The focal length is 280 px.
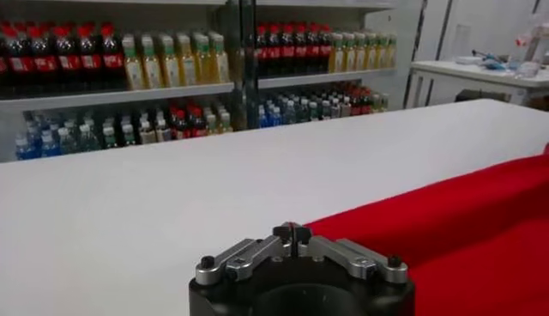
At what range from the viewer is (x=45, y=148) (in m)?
1.04

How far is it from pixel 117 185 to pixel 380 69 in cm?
154.0

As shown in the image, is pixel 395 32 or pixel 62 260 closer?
pixel 62 260

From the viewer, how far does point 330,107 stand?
60.79 inches

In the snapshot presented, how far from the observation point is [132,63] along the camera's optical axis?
42.00 inches

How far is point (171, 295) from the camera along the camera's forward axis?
0.24 metres

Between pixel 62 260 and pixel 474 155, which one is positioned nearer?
pixel 62 260

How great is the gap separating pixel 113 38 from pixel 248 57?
1.652 ft

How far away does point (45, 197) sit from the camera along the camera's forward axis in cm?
35.5

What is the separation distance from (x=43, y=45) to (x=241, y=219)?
41.55 inches

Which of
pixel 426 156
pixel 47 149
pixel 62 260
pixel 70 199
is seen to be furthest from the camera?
pixel 47 149

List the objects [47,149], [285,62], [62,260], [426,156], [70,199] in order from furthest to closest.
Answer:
[285,62] > [47,149] > [426,156] > [70,199] > [62,260]

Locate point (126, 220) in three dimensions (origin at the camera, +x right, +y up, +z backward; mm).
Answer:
(-174, -69, -324)

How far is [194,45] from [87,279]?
3.678 ft

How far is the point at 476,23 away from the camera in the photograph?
2.59 meters

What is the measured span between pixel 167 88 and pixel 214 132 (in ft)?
0.92

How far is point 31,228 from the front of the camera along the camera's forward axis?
0.31m

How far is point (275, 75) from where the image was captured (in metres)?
1.36

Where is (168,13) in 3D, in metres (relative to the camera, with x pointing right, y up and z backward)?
(-0.496, 0.672, -1.278)

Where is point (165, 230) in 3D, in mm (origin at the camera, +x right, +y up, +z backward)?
(-123, -77, -310)

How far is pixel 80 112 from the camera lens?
121.7cm

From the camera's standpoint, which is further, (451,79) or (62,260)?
(451,79)

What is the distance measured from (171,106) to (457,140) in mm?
1156
